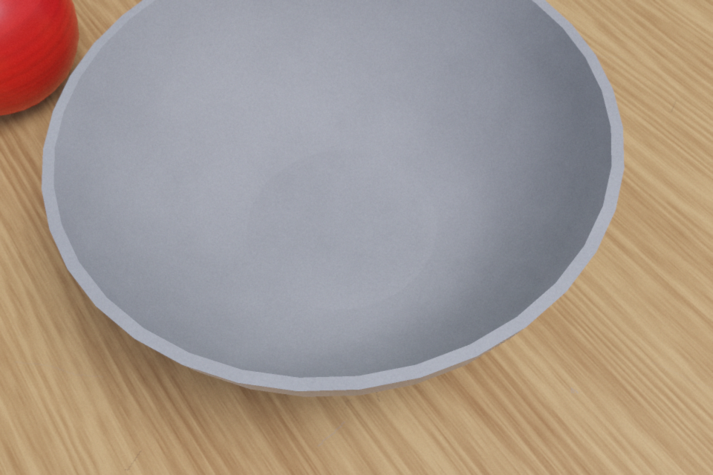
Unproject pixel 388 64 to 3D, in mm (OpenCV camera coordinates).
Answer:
(11, -58, 257)

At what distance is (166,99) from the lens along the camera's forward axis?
0.788 feet

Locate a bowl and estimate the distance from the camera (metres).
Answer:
(332, 182), 0.252 metres

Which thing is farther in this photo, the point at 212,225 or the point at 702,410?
the point at 212,225

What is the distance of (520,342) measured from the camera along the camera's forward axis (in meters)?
0.22

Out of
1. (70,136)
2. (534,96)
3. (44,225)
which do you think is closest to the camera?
(70,136)

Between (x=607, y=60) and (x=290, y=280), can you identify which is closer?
(x=290, y=280)

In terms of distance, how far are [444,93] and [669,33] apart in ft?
0.33

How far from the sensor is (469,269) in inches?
8.96

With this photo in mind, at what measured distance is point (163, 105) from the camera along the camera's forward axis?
0.785 ft

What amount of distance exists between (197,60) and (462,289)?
4.35 inches

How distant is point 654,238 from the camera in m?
0.24

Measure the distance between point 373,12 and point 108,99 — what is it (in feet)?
0.29

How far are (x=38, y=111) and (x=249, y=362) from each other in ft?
0.47

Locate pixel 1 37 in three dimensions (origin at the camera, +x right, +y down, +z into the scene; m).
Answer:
(-0.110, -0.062, 0.240)

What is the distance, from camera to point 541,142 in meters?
0.23

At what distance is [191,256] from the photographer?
0.23m

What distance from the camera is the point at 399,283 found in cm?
23.1
